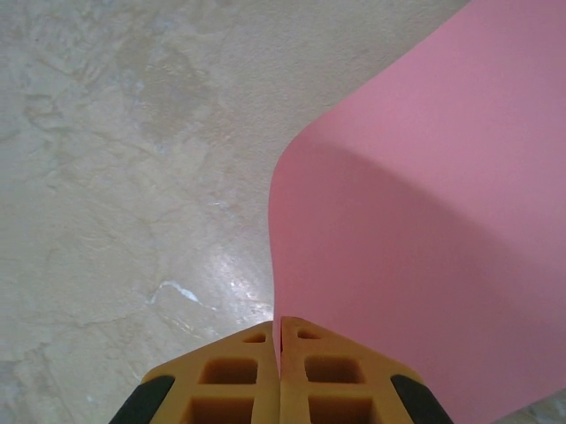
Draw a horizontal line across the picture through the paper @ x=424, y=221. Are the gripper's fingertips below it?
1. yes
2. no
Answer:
1.
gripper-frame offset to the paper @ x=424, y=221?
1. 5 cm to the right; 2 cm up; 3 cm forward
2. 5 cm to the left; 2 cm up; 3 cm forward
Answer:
1.
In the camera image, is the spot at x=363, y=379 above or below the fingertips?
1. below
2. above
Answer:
1.
